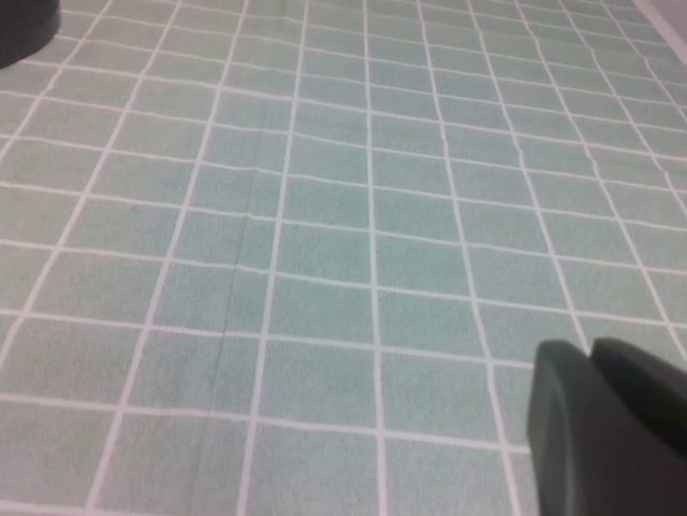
> Report the depth value at the spot at pixel (356, 186). I need it in centimeters. Use a full sentence.
The camera depth at the spot at pixel (356, 186) is 37.0 cm.
> From the camera, how far is the spot at pixel (56, 198) in centimeters? Use a full sentence.
Relative to the camera, the spot at pixel (56, 198) sits at a depth of 32.4 cm.
> Guess how far the spot at pixel (146, 73) is from the lens. I need it in centimeters. Use a full sentence.
Seen from the camera, the spot at pixel (146, 73) lies at a depth of 41.8 cm.
> What is the direct line distance between the spot at pixel (247, 306) and the spot at pixel (356, 186) in centimeters? Use a full sentence.
In the real scene, the spot at pixel (247, 306) and the spot at pixel (356, 186) are separated by 11.3 cm, point to point.
